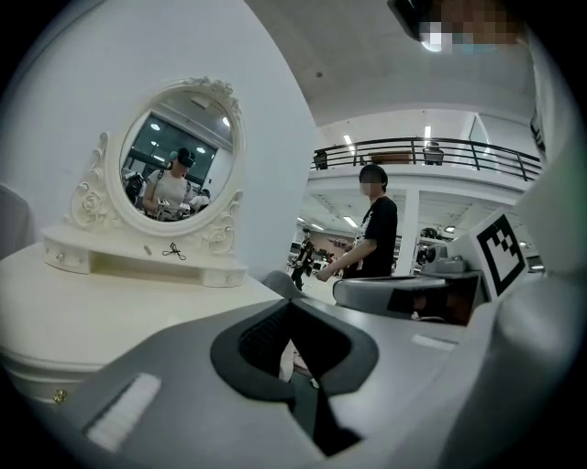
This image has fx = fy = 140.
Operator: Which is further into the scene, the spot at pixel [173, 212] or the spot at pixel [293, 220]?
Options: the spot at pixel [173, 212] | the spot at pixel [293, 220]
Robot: the spot at pixel [293, 220]
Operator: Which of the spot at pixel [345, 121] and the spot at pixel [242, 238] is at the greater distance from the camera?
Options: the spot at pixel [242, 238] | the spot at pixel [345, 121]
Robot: the spot at pixel [345, 121]
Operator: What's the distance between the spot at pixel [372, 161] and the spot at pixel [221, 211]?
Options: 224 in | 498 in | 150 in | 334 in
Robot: 150 in
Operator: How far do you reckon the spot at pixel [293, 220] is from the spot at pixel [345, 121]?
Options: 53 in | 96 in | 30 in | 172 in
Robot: 172 in
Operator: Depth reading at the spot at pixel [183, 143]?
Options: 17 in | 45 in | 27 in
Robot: 17 in
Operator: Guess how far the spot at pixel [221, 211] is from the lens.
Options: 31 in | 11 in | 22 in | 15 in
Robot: 22 in
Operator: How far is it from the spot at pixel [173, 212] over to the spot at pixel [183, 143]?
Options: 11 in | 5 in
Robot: 11 in
